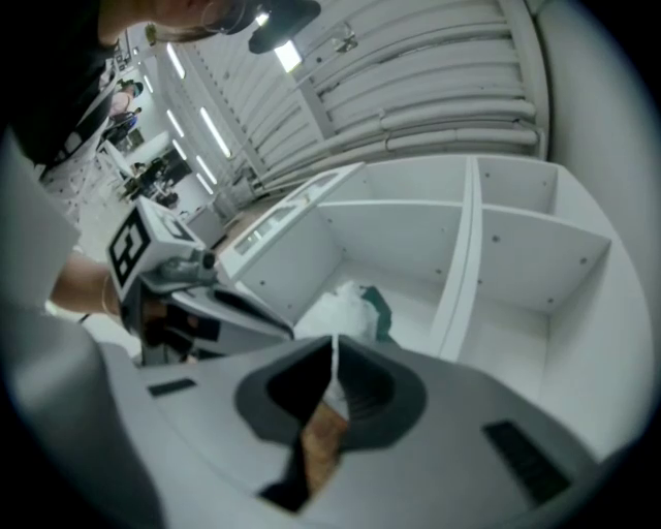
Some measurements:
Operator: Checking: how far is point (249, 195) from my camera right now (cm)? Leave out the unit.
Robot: 309.7
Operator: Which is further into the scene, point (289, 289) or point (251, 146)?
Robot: point (251, 146)
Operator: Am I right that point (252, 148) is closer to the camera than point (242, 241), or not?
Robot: no
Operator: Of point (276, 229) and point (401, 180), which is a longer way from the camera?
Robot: point (401, 180)
